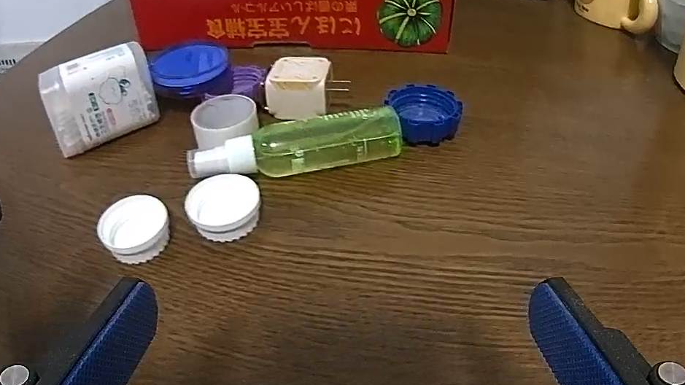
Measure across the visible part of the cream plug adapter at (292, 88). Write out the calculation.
Actual span ≈ 4.3 cm
Endpoints: (265, 88), (326, 88)
Span in pixels = 326 - 265 = 61 px
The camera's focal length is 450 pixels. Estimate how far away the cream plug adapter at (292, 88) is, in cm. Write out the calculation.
Distance from the camera = focal length · actual span / span in pixels = 450 · 4.3 / 61 = 31.7 cm
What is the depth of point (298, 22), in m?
0.41
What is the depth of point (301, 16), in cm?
40.2
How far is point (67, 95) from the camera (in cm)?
26.7
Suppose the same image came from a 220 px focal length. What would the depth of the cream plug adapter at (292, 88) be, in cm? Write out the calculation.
Distance from the camera = focal length · actual span / span in pixels = 220 · 4.3 / 61 = 15.5 cm
